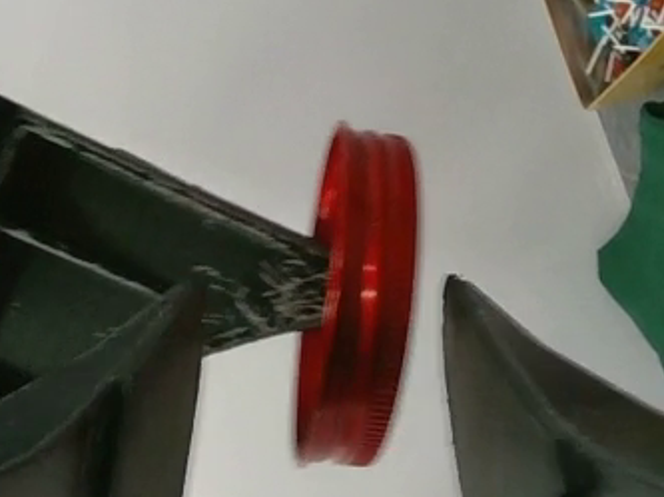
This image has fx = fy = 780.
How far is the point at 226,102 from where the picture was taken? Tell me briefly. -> Looks like 0.751 metres.
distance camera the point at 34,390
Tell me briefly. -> About 0.094 metres from the camera.
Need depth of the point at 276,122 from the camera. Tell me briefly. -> Approximately 0.746 metres.
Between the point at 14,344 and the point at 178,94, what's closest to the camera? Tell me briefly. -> The point at 14,344, it seems.
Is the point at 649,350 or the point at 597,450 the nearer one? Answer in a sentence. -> Pretty sure it's the point at 597,450.
